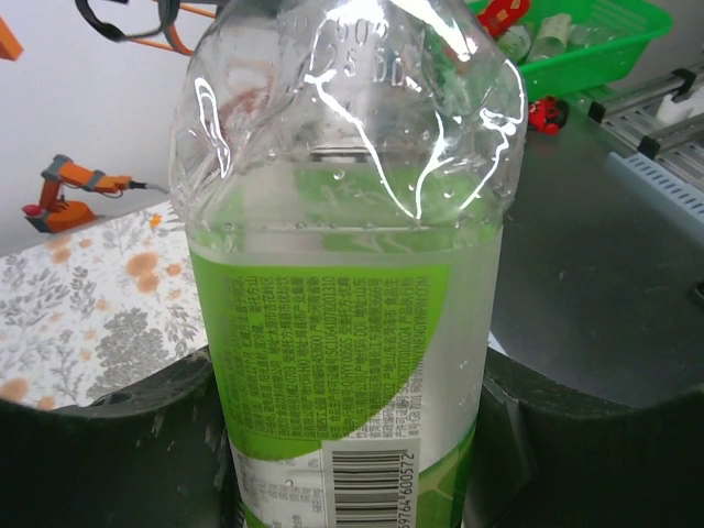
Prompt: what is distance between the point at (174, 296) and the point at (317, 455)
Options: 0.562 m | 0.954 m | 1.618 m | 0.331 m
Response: 0.562 m

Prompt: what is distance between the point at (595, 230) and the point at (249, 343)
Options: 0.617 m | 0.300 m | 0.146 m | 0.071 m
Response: 0.617 m

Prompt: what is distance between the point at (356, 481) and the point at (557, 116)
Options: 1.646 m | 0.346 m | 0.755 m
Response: 0.755 m

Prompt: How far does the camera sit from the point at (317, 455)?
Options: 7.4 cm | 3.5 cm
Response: 7.4 cm

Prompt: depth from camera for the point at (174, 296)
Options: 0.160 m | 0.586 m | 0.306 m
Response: 0.586 m

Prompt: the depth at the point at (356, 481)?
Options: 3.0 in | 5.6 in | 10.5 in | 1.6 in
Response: 3.0 in

